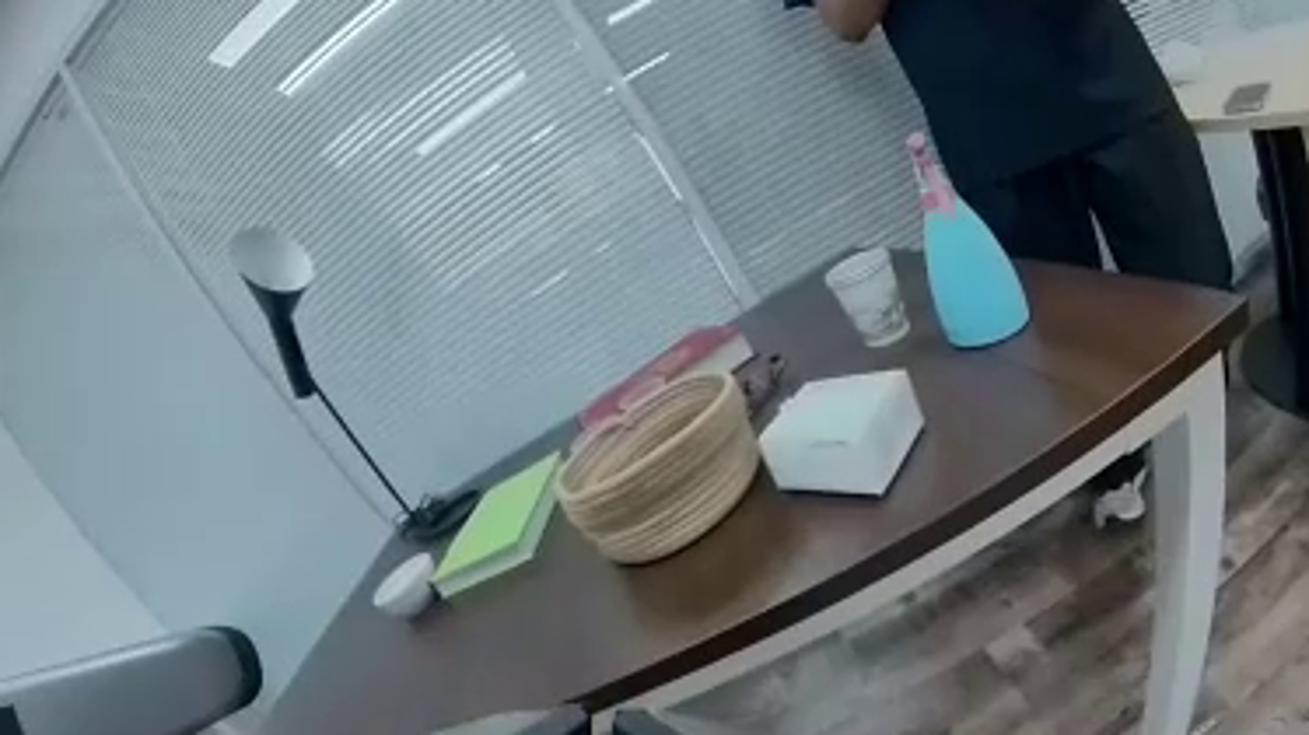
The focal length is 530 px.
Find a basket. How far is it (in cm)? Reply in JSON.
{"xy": [656, 477], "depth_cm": 40.8}
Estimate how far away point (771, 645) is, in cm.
32.6
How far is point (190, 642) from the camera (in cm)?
10.8
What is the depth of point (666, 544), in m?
0.429
